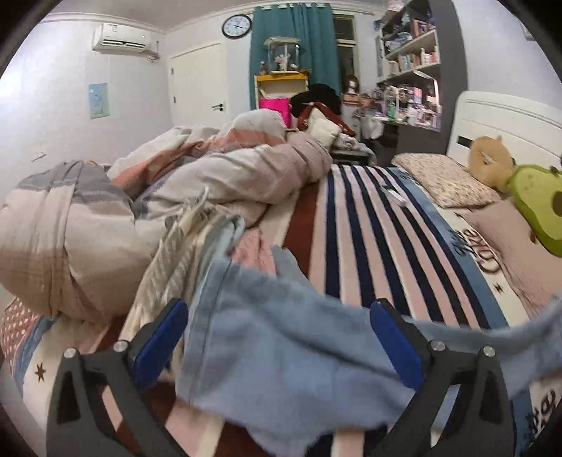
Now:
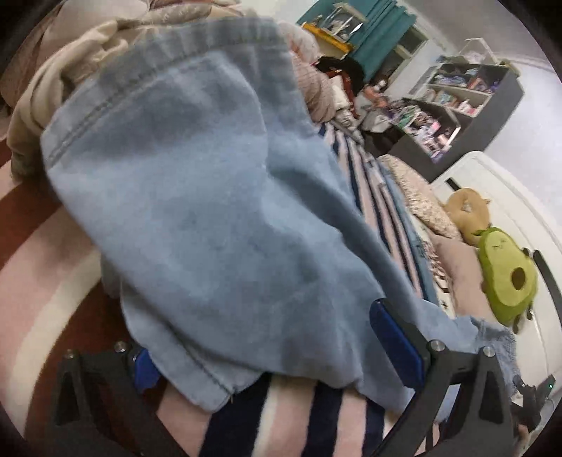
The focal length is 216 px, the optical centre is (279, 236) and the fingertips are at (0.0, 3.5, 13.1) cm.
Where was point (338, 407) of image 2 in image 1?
[383, 438]
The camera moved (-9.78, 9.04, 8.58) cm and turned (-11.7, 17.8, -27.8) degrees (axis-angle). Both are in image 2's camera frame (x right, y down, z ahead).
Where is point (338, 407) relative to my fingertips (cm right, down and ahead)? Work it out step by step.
Match in image 1: (383, 438)
Lens distortion: too large to triangulate
Depth by eye ~ 13.6 cm
Right of the camera ~ 5.1 cm
Down from the camera ~ 14.7 cm
From the fingertips = (right, down, depth) - fingertips = (5.1, 14.7, 13.6) - (0.0, 3.5, 13.1) = (5.1, 11.2, 0.5) cm
Between the fingers? no
